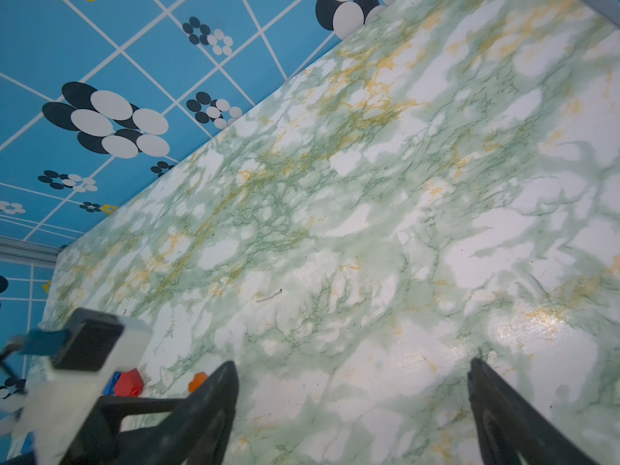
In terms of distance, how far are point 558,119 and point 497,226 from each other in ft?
0.399

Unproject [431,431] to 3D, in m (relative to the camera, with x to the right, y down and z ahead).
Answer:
(0.104, 0.157, 0.211)

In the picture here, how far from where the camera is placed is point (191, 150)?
61.6cm

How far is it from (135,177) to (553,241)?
77.0 cm

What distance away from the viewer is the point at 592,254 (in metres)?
0.185

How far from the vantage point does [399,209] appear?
0.286 meters

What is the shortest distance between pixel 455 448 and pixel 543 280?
150 mm

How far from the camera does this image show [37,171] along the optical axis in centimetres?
60.5

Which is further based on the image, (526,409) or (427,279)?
(427,279)

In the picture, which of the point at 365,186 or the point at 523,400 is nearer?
the point at 523,400

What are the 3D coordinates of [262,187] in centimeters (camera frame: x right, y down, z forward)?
(-6.9, -6.6, 41.5)

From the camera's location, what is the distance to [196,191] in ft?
1.641

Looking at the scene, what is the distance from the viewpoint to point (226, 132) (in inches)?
20.46

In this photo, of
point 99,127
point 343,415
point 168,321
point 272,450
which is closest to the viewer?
point 343,415

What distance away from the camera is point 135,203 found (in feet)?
1.977

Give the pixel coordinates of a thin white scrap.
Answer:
(268, 297)

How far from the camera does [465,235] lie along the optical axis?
24.1 cm

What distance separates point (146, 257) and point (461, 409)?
0.526m
